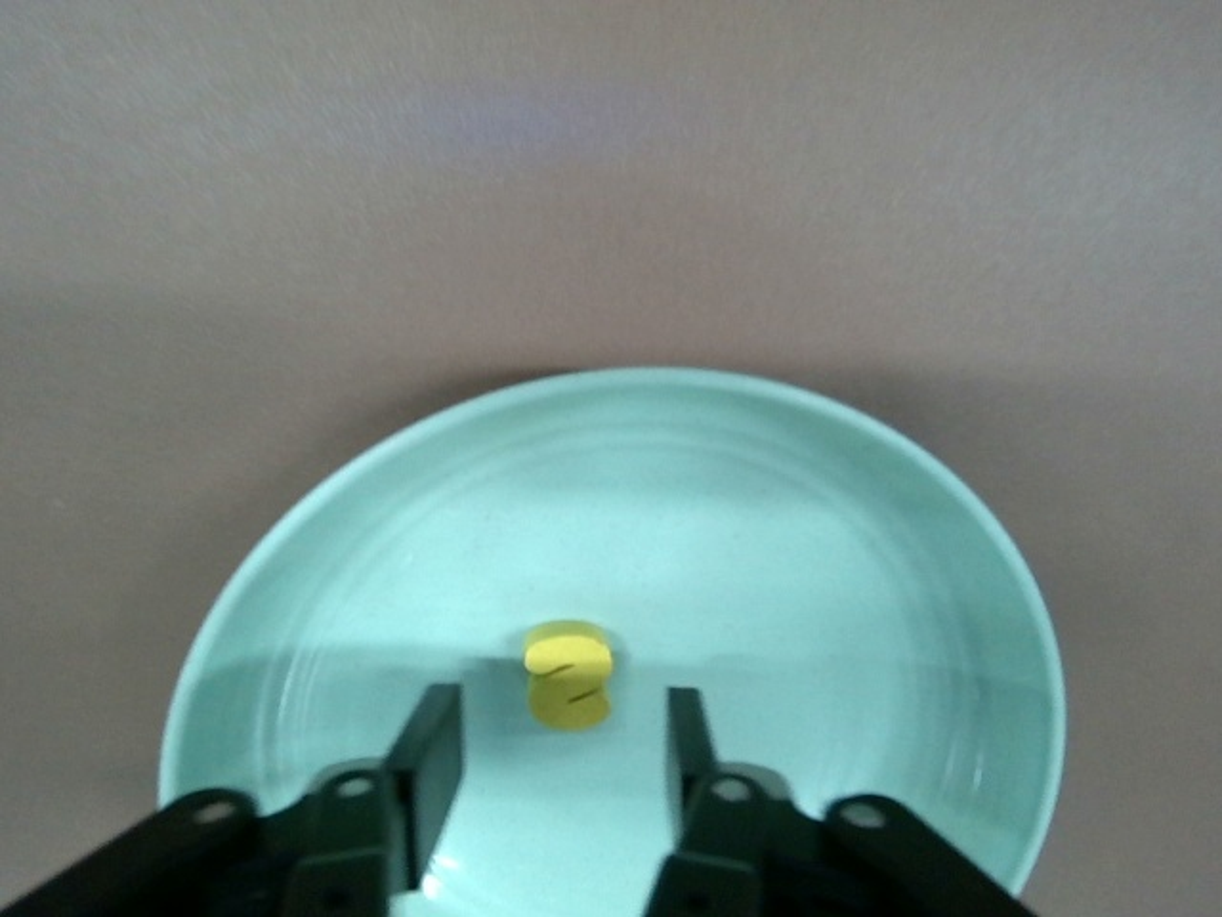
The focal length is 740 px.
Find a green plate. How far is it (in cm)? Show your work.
Pixel: (770, 554)
Opposite edges: (195, 642), (1054, 642)
Size in the image = 1054 − 195 = 859 px
Physical size ≈ 17.9 cm
Distance from the camera = focal length × physical size ÷ size in the image = 740 × 17.9 ÷ 859 = 15.4 cm
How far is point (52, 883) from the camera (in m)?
0.10
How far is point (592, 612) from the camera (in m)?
0.17
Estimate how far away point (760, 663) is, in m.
0.17
